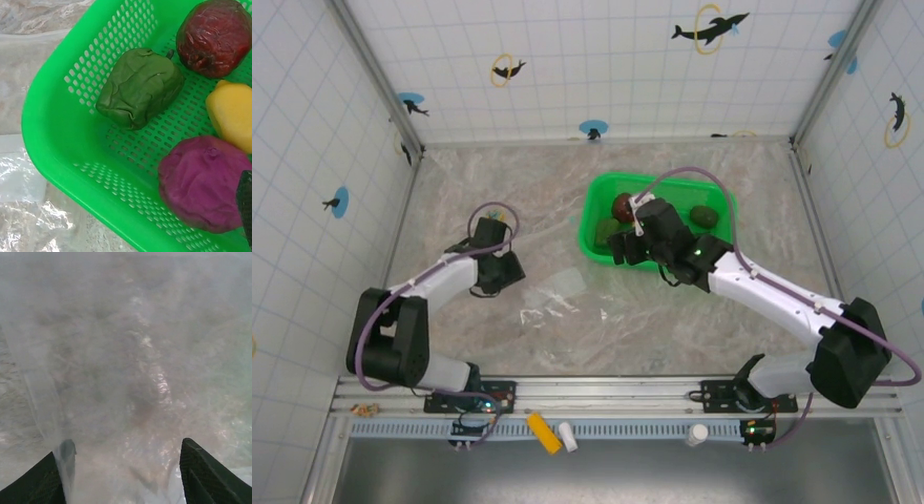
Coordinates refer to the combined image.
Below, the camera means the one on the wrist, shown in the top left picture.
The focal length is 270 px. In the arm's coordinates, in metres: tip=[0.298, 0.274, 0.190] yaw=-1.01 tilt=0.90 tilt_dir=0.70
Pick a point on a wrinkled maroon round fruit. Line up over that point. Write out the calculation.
Wrinkled maroon round fruit: pixel (217, 35)
Where the gripper would land: (141, 200)
Error right in the image ≈ 0.074 m
Error up in the image ≈ 0.134 m
Image right, in the arm's axes = (cos(yaw), sin(yaw)) = (cos(-1.01), sin(-1.01)) = (0.532, -0.847)
Image up, in the arm's axes = (-sin(yaw), cos(yaw)) = (0.847, 0.532)
Move = error right × image right + error up × image up = 0.074 × (0.532, -0.847) + 0.134 × (0.847, 0.532) = (0.153, 0.009) m
Goal = tip + move = (0.298, 0.274) + (0.153, 0.009) = (0.451, 0.283) m
Distance to move = √(0.153² + 0.009²) = 0.153 m
Lined up before moving (within 0.02 m)? 0.153 ≥ 0.02, so no
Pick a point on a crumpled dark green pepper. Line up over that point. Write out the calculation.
Crumpled dark green pepper: pixel (140, 87)
Where the gripper would land: (141, 200)
Error right in the image ≈ 0.003 m
Error up in the image ≈ 0.093 m
Image right, in the arm's axes = (cos(yaw), sin(yaw)) = (cos(-1.01), sin(-1.01)) = (0.532, -0.847)
Image up, in the arm's axes = (-sin(yaw), cos(yaw)) = (0.847, 0.532)
Move = error right × image right + error up × image up = 0.003 × (0.532, -0.847) + 0.093 × (0.847, 0.532) = (0.080, 0.047) m
Goal = tip + move = (0.298, 0.274) + (0.080, 0.047) = (0.378, 0.321) m
Distance to move = √(0.080² + 0.047²) = 0.093 m
Lined up before moving (within 0.02 m)? 0.093 ≥ 0.02, so no
